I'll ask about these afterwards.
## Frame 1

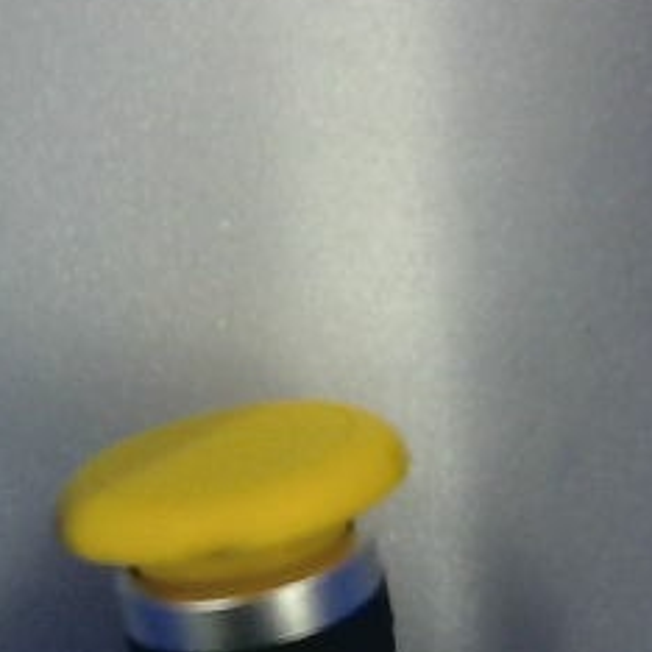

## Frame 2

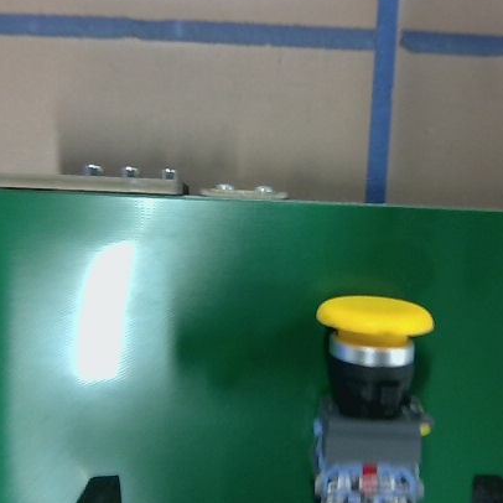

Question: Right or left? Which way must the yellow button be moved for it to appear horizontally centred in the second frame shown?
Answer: left

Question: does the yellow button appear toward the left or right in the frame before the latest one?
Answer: left

